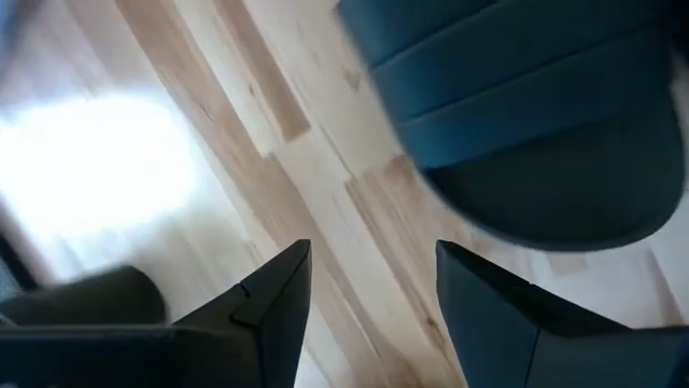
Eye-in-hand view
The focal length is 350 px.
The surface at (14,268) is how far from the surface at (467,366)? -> 18.9in
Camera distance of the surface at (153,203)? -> 11.3in
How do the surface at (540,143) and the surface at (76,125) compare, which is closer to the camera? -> the surface at (540,143)
